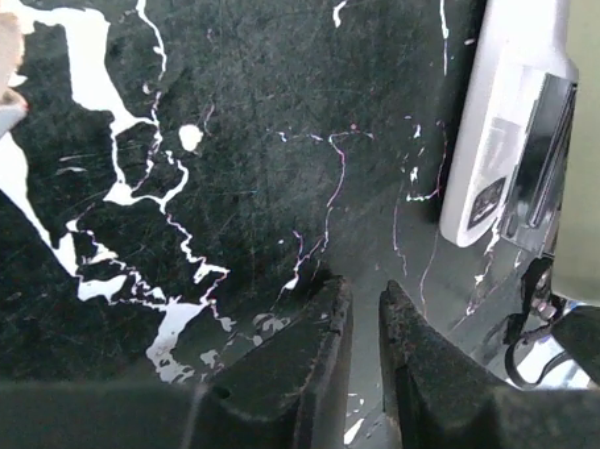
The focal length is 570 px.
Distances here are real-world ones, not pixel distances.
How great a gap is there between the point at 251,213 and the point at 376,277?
2.40 inches

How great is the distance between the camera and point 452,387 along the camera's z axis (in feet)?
0.25

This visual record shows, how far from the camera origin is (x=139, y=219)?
96mm

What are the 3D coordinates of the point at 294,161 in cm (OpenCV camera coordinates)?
(-0.1, -1.3, 11.5)

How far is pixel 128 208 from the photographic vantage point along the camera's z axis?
0.09 metres

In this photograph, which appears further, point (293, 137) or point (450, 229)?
point (450, 229)

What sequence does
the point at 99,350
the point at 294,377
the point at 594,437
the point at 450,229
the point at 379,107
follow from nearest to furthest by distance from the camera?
the point at 594,437, the point at 294,377, the point at 99,350, the point at 379,107, the point at 450,229

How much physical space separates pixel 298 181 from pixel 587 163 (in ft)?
0.22

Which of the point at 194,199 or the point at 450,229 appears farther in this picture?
the point at 450,229

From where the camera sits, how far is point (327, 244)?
13.8 centimetres

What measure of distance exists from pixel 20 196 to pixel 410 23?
0.266ft

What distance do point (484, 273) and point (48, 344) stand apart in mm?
180

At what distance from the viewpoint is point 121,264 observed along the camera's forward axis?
98 mm

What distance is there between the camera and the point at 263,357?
9.2 cm

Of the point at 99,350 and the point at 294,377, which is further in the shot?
the point at 99,350

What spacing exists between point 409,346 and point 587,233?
0.224 ft

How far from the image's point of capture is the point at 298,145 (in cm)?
11.3

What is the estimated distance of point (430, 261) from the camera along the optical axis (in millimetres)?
185

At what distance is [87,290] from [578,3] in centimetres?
11.2

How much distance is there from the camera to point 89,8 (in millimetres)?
74

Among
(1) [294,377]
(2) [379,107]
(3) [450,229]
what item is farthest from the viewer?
(3) [450,229]

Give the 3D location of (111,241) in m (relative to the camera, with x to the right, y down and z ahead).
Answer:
(-0.029, 0.003, 0.094)

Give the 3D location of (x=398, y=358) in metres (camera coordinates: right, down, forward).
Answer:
(0.016, 0.021, 0.090)
